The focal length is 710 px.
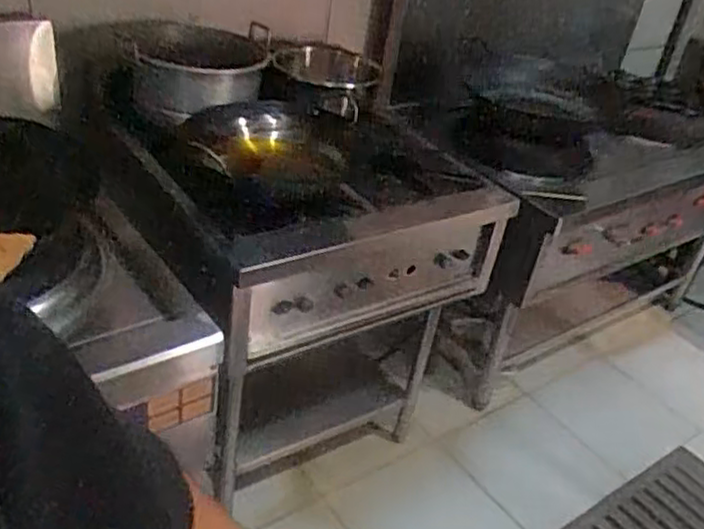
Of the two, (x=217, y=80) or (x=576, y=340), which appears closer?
(x=217, y=80)

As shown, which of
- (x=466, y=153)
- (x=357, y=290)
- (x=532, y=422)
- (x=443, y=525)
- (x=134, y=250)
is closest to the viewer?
(x=134, y=250)

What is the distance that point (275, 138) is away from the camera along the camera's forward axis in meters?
1.569

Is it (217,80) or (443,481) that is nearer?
(217,80)

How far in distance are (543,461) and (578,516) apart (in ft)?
0.609

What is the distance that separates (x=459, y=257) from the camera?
1633 mm

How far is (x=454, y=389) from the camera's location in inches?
87.87

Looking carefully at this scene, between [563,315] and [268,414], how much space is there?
3.143 ft

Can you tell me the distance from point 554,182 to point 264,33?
0.897m

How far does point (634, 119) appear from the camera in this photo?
7.408ft

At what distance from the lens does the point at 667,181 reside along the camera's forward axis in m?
2.086

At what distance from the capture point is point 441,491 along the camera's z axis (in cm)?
204.0

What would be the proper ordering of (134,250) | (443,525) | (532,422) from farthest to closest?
(532,422) > (443,525) > (134,250)

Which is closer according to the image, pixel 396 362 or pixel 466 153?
pixel 396 362

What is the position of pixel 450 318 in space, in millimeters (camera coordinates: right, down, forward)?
(327, 179, 2347)

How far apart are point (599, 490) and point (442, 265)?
2.959ft

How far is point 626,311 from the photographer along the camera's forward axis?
2776 mm

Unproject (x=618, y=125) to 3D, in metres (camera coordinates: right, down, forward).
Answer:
(0.850, -0.444, 2.253)

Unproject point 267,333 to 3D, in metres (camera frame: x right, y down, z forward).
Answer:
(-0.169, 0.138, 1.421)

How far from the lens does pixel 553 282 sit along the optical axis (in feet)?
6.809

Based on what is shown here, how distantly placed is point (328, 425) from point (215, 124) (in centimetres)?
88.6

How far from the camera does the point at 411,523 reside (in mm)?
1985

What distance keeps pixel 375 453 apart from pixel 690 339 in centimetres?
138.5
